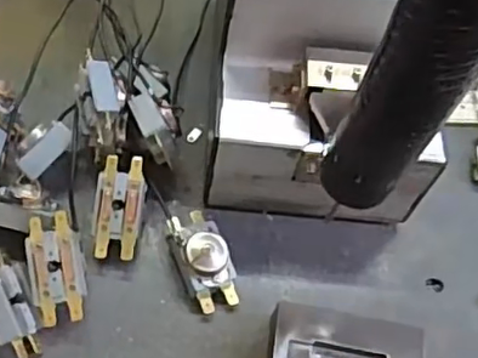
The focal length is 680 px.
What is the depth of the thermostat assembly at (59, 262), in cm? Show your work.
Opposite edges: (56, 210), (75, 322)
Physical size ~ 6.4 cm
Apparent size = sqrt((75 - 56)**2 + (322 - 210)**2) = 114 px
Distance from the camera = focal length * physical size / apparent size = 680 * 6.4 / 114 = 38.2 cm
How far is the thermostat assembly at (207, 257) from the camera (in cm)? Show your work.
Opposite edges: (175, 215), (207, 316)
Physical size ~ 6.2 cm
Apparent size = sqrt((207 - 175)**2 + (316 - 215)**2) = 106 px
Distance from the camera = focal length * physical size / apparent size = 680 * 6.2 / 106 = 39.8 cm
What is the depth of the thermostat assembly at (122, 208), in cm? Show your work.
Opposite edges: (134, 155), (123, 262)
Physical size ~ 6.4 cm
Apparent size = sqrt((134 - 123)**2 + (262 - 155)**2) = 108 px
Distance from the camera = focal length * physical size / apparent size = 680 * 6.4 / 108 = 40.3 cm
